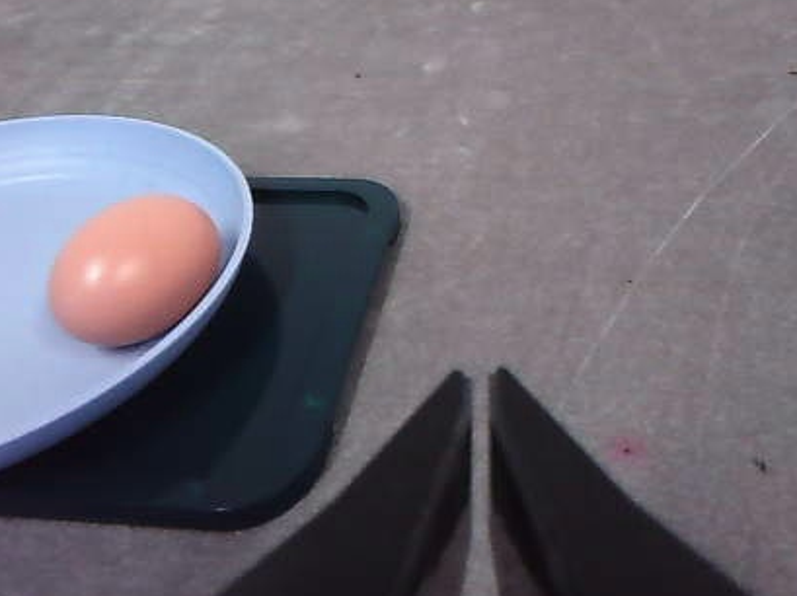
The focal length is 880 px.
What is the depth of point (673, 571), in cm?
7.3
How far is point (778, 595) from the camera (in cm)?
21.9
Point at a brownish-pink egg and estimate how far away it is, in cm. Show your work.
Position in the image: (137, 265)
Endpoints: (72, 332), (197, 206)
Size in the image = sqrt((197 - 72)**2 + (332 - 206)**2) = 177 px
True size ~ 5.5 cm
Distance = focal length * true size / size in the image = 880 * 5.5 / 177 = 27.3 cm
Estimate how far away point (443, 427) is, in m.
0.102
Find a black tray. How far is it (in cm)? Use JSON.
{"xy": [223, 441], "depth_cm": 26.3}
